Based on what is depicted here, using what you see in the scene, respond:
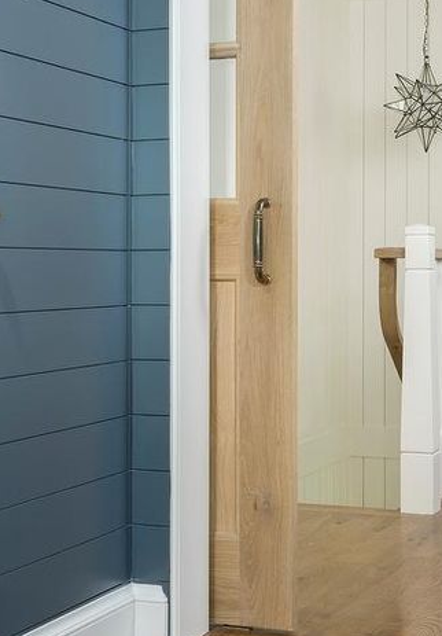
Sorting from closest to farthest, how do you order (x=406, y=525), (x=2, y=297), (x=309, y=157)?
(x=2, y=297), (x=406, y=525), (x=309, y=157)

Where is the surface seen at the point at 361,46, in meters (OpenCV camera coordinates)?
(0.78, -1.50, 7.25)

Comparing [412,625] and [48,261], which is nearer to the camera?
[48,261]

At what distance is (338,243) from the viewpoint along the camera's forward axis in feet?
23.3

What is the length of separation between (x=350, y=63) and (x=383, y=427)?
2.02 m

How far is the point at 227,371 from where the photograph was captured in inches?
130

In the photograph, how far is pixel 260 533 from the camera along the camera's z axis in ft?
10.8

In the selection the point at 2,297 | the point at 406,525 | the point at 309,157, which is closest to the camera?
the point at 2,297

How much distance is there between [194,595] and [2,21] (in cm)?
145

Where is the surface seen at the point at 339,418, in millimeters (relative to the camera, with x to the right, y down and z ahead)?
(649, 547, 7181)

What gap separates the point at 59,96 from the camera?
2.83 meters

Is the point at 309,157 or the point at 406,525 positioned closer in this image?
the point at 406,525

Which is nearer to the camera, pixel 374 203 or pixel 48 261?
pixel 48 261

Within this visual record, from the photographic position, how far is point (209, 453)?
3.30m

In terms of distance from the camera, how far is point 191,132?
3169 mm

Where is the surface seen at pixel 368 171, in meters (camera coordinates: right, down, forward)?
(0.81, -0.81, 7.24)

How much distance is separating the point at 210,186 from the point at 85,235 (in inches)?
19.3

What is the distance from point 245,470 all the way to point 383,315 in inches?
70.8

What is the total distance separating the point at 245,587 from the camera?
330 cm

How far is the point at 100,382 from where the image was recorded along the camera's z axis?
9.92 ft

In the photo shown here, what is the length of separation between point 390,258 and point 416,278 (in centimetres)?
14

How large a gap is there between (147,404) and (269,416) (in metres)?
0.32

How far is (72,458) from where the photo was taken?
2.90m
